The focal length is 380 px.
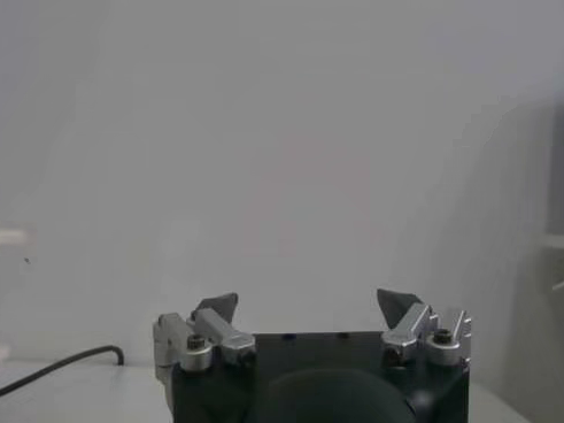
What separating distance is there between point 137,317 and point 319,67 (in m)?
0.437

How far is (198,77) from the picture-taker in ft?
1.766

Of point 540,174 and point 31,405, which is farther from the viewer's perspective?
point 540,174

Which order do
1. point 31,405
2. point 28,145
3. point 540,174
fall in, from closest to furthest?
point 31,405, point 28,145, point 540,174

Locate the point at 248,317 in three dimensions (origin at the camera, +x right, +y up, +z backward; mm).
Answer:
(-47, -150, -541)

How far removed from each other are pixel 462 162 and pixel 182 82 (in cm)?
43.0

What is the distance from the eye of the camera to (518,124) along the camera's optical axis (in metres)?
0.582

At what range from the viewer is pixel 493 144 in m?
0.578

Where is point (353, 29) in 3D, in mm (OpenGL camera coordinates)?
(106, 269, -559)

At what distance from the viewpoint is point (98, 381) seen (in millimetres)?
469

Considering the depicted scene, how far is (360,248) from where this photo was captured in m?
0.556

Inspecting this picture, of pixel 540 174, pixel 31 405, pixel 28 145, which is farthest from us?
pixel 540 174

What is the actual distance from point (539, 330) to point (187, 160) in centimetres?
59.8

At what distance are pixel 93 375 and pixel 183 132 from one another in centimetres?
33.4

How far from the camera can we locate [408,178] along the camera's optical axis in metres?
0.564

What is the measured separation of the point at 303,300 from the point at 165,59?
0.389 meters

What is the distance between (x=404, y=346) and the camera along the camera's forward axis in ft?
0.448

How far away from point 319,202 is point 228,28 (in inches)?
10.96

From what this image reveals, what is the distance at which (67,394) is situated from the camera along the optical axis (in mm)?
427

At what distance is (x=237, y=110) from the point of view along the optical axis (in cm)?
54.2

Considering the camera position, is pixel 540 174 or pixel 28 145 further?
pixel 540 174

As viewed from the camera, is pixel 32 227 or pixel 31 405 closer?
pixel 31 405

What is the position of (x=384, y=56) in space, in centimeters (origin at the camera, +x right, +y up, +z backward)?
(15.3, 23.1, -56.3)
